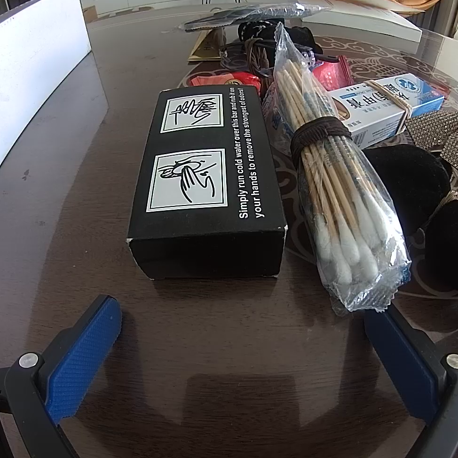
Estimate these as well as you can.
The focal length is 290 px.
Tell me if the black box at [209, 182] would slide into a 13 centimetres opening without touching the sides. -> yes
So how far away from us is the black box at [209, 182] in this picture? I need it in centimeters. Reply in plain English. -> The camera is 10.2 centimetres from the black box at [209, 182].
How far would I have to move to get from the blue-and-white carton at [387, 106] to the black box at [209, 182] in a straight line? I need it in centimeters. Reply in plain English. -> Approximately 13.1 centimetres.
